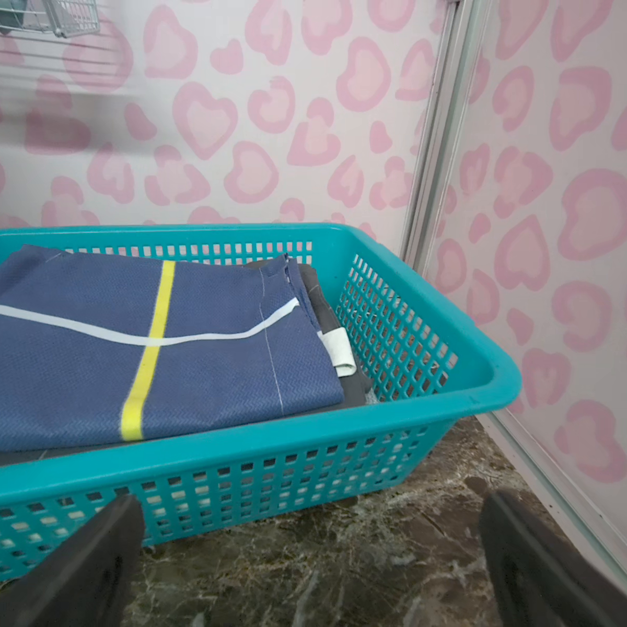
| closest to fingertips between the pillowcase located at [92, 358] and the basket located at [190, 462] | the basket |
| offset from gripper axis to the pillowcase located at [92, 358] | left: 12.3 cm, down: 2.1 cm |
